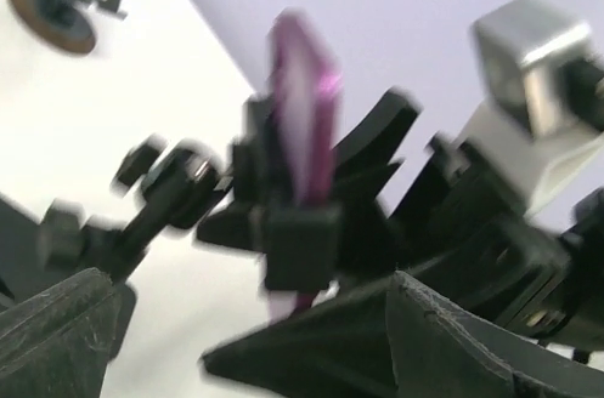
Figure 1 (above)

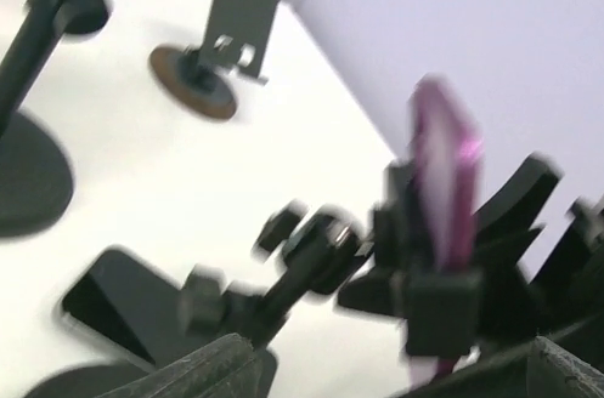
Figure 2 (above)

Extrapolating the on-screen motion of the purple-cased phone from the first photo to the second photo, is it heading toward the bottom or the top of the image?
the bottom

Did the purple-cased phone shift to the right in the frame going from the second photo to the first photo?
no

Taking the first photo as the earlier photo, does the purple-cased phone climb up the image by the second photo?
no

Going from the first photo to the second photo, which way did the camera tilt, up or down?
up

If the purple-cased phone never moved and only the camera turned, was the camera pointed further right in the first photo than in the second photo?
yes

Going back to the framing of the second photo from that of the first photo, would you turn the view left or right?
left

